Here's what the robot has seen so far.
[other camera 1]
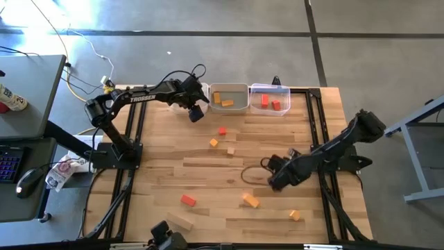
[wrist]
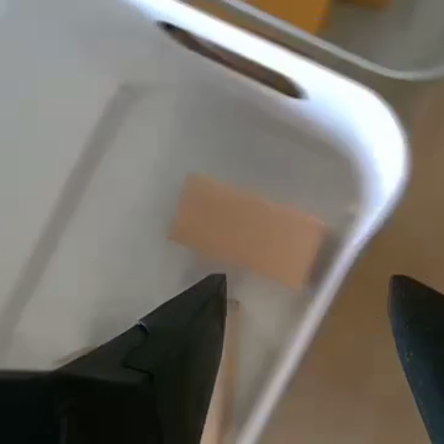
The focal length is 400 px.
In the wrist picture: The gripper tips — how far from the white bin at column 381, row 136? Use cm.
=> The straight-line distance between the gripper tips and the white bin at column 381, row 136 is 5.1 cm.
